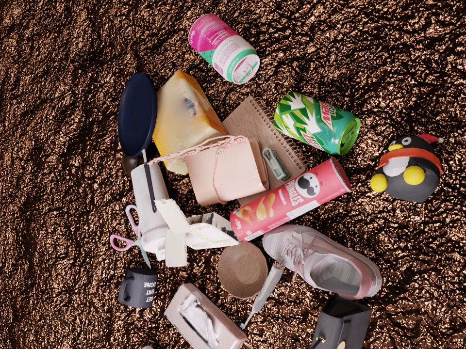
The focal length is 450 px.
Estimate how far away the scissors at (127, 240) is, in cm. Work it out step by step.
Opposite edges: (133, 204), (149, 268)
Actual size across the view ≈ 16.2 cm
Apparent size = √((149 - 133)² + (268 - 204)²) = 66 px
Distance = focal length × actual size / apparent size = 450 × 16.2 / 66 = 110.5 cm
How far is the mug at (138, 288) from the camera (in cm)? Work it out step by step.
Opposite edges: (142, 267), (133, 307)
Actual size across the view ≈ 9.4 cm
Apparent size = √((142 - 133)² + (307 - 267)²) = 41 px
Distance = focal length × actual size / apparent size = 450 × 9.4 / 41 = 103.2 cm
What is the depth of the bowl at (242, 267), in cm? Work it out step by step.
Opposite edges: (242, 242), (242, 298)
Actual size across the view ≈ 11.7 cm
Apparent size = 298 - 242 = 56 px
Distance = focal length × actual size / apparent size = 450 × 11.7 / 56 = 94.0 cm
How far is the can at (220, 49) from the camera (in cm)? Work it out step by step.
Opposite edges: (194, 22), (253, 76)
Actual size across the view ≈ 17.5 cm
Apparent size = √((253 - 194)² + (76 - 22)²) = 80 px
Distance = focal length × actual size / apparent size = 450 × 17.5 / 80 = 98.4 cm
